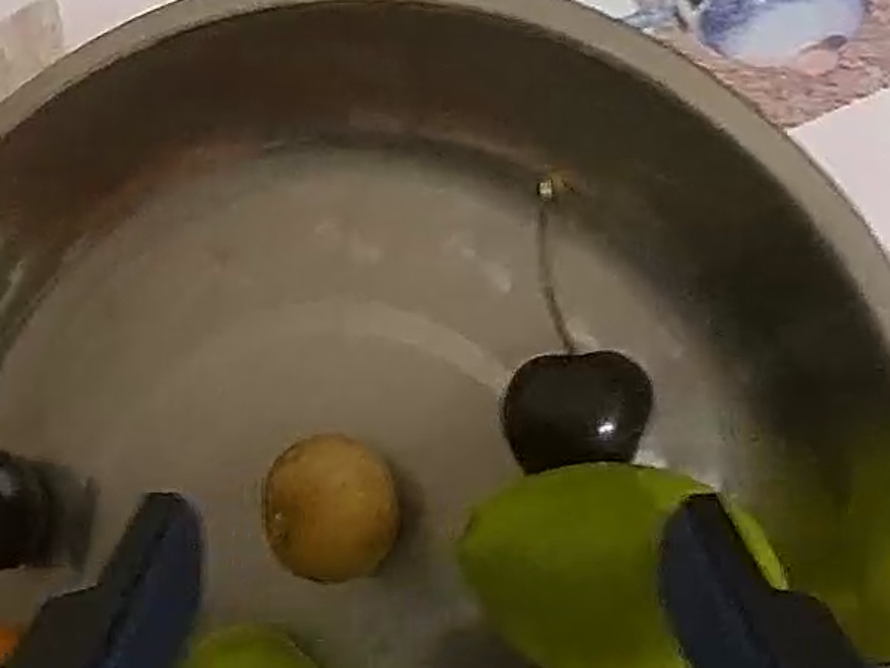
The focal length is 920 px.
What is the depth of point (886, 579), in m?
0.133
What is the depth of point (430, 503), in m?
0.174
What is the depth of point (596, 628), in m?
0.128
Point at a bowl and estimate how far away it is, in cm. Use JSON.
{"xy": [369, 14], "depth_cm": 17.3}
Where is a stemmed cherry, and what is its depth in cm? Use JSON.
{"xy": [575, 408], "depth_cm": 15.4}
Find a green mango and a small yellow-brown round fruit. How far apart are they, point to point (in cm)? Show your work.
Green mango: at (579, 577), depth ≈ 12.9 cm
Small yellow-brown round fruit: at (329, 509), depth ≈ 15.4 cm
Offset in the image plane ≈ 4.0 cm
Depth offset = 15.4 - 12.9 = 2.5 cm
Distance = √(offset in the image plane² + depth offset²) = √(4.0² + 2.5²) = 4.7 cm
